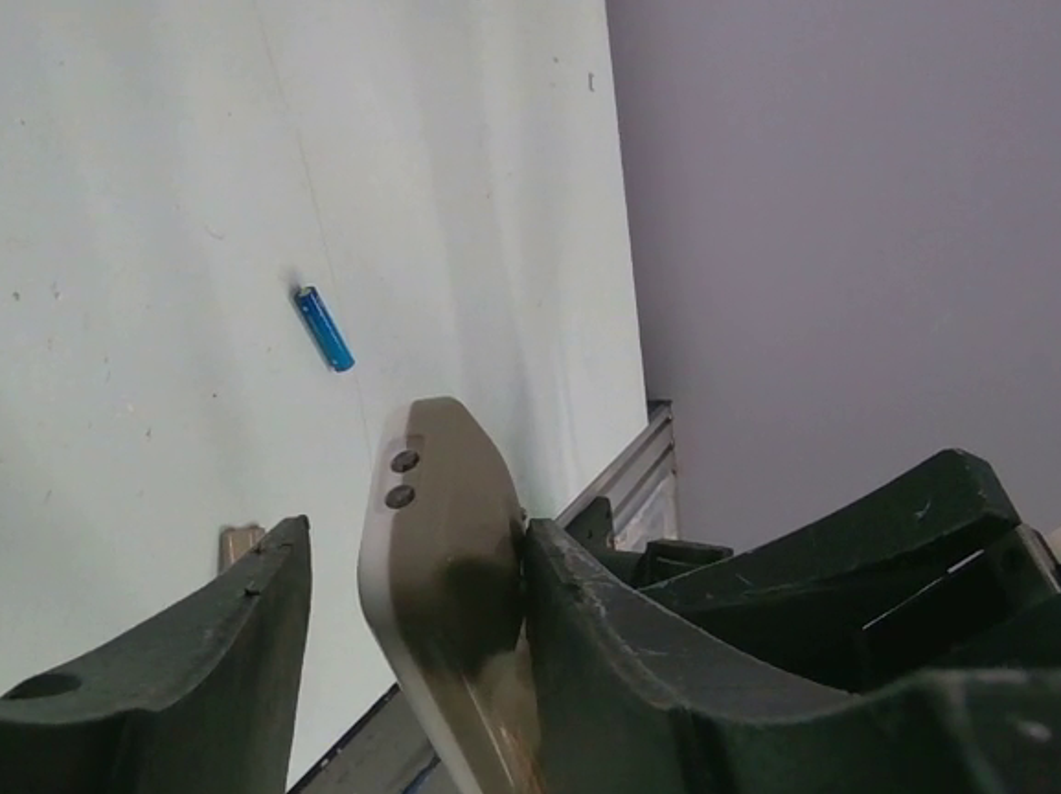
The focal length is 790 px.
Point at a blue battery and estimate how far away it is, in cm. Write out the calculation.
Location: (308, 300)
Edges: (301, 288), (346, 370)
Apparent size = sqrt((346 - 301)**2 + (370 - 288)**2) = 94 px
True size ~ 4.4 cm
Depth = focal length * true size / apparent size = 790 * 4.4 / 94 = 37.0 cm
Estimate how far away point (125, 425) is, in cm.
28.4
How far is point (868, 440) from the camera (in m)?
0.725
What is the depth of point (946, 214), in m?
0.638
